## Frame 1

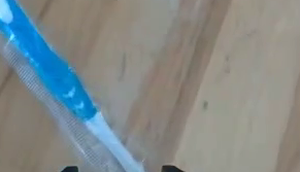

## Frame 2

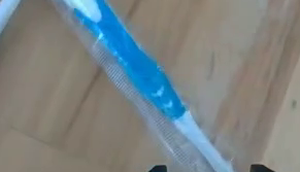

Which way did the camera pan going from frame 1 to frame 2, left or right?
Left

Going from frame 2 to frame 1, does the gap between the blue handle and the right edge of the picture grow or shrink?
Grow

